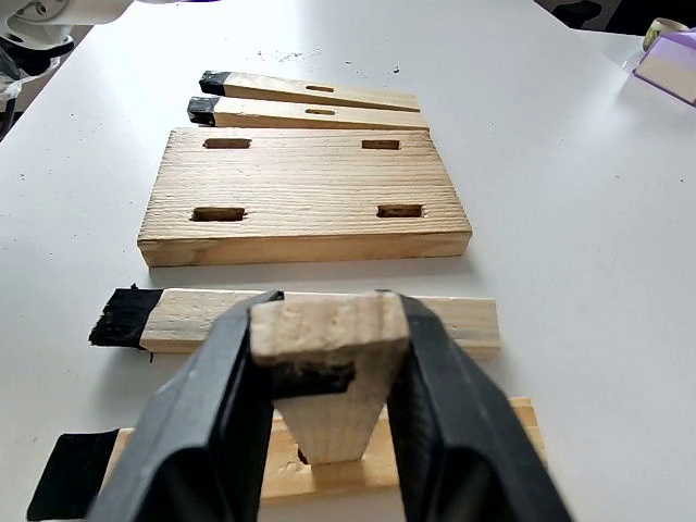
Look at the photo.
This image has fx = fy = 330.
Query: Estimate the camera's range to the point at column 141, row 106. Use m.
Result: 0.342 m.
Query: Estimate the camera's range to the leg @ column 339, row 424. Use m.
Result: 0.094 m.
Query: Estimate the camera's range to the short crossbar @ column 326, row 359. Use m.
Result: 0.066 m.
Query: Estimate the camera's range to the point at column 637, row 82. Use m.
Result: 0.484 m.
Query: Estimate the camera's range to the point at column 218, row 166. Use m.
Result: 0.257 m.
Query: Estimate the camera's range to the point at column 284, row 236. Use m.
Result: 0.221 m.
